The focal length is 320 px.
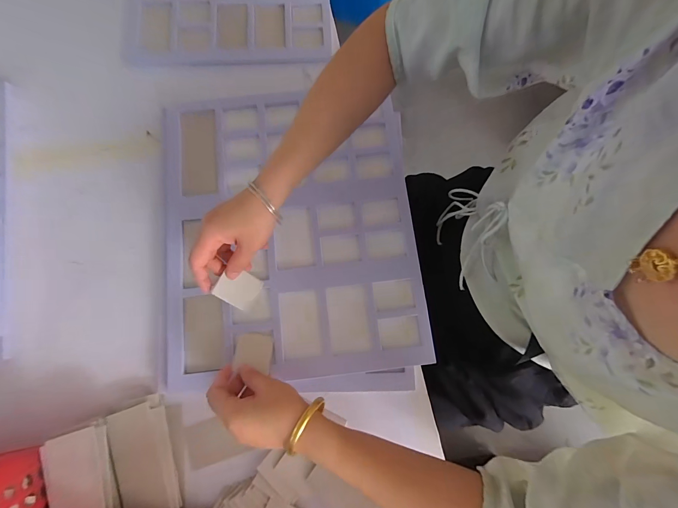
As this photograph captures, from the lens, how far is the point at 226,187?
0.476 metres

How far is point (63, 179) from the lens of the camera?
0.485 meters

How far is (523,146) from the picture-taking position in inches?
14.01

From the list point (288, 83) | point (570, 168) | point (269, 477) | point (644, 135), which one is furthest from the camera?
point (288, 83)

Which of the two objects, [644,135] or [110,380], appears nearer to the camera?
[644,135]

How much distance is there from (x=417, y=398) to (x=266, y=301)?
0.805 feet

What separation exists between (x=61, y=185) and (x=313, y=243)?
15.71 inches

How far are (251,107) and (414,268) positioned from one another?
35.0cm

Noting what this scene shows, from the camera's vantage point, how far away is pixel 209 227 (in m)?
0.332

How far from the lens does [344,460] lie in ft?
0.974

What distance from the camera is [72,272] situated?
456 millimetres

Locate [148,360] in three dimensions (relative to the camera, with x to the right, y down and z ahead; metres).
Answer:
(-0.266, 0.149, 0.441)

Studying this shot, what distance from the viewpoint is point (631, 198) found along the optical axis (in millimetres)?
205

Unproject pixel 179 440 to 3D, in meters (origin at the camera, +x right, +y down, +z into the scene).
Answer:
(-0.213, 0.249, 0.420)

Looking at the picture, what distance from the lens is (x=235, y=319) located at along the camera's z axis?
16.64 inches

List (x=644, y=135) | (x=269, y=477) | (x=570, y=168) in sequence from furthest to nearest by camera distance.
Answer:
(x=269, y=477) → (x=570, y=168) → (x=644, y=135)

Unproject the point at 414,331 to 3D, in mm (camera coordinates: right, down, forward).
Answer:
(102, 104, 423)

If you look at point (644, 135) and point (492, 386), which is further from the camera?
point (492, 386)

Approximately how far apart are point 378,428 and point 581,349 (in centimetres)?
28.2

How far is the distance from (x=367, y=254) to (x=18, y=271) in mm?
481

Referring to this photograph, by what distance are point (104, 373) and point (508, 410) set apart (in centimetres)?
58.4

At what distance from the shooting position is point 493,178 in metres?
0.396

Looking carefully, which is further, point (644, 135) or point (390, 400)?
point (390, 400)
